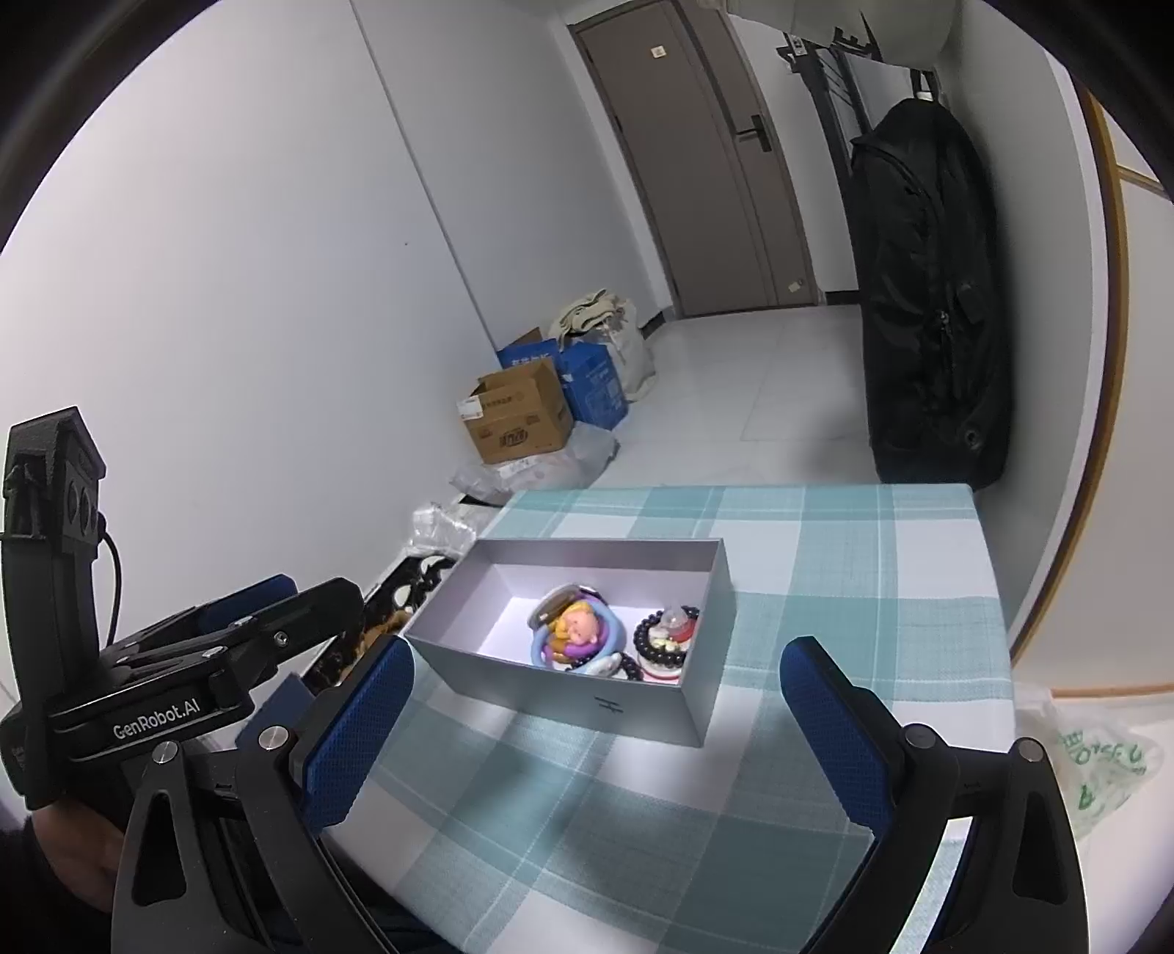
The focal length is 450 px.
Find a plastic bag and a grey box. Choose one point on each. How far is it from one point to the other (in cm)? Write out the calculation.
Plastic bag: pixel (569, 468), depth ≈ 122.4 cm
Grey box: pixel (470, 630), depth ≈ 31.4 cm
Gap across the image ≈ 19.9 cm
Depth gap = 122.4 - 31.4 = 91.0 cm
Straight-line distance = sqrt(gap across the image^2 + depth gap^2) = sqrt(19.9^2 + 91.0^2) = 93.2 cm
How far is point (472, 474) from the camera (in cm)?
129.1
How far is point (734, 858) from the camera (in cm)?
15.2
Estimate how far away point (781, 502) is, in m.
0.344
